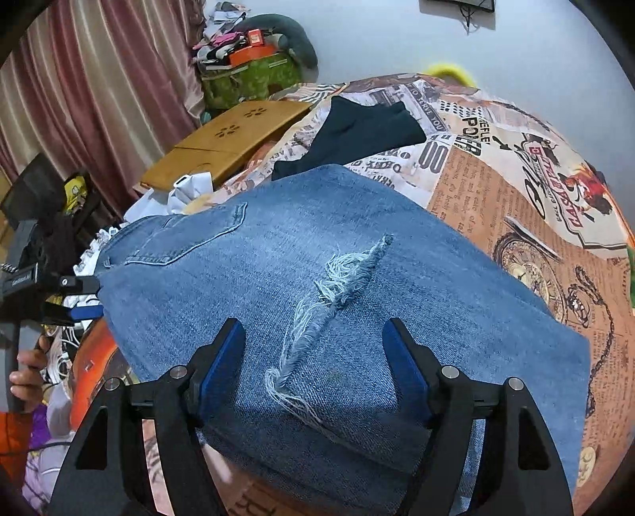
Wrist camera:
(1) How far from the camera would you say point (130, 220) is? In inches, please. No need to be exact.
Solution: 25 inches.
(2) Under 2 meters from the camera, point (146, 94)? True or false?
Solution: True.
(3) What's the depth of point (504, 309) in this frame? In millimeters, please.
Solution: 126 millimeters.
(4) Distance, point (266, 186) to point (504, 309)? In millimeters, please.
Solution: 241 millimeters.
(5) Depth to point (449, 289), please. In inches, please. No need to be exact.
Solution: 5 inches.
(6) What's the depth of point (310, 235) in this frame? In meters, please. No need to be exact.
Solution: 0.17 meters.
